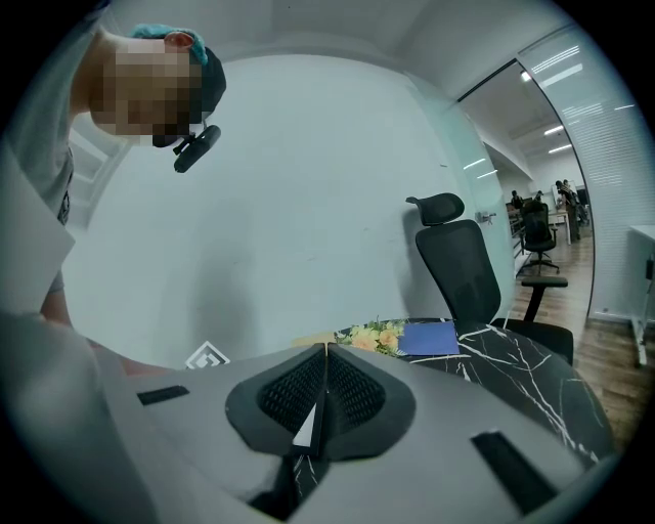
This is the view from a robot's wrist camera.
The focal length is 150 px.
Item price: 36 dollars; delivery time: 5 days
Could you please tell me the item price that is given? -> 36 dollars
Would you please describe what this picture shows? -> A fisheye view from a gripper shows a person in a cap leaning in on the left, a dark marbled table with a floral item and a blue item on it, and a black chair near a glass doorway.
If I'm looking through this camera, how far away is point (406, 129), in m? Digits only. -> 0.75
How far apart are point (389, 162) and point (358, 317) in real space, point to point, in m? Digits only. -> 0.81
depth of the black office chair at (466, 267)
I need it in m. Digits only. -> 0.54
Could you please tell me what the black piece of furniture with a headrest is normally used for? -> Sitting on
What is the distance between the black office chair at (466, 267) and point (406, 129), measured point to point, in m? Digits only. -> 0.93
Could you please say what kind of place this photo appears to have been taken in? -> It appears to be an office room with white walls and a wooden floor.
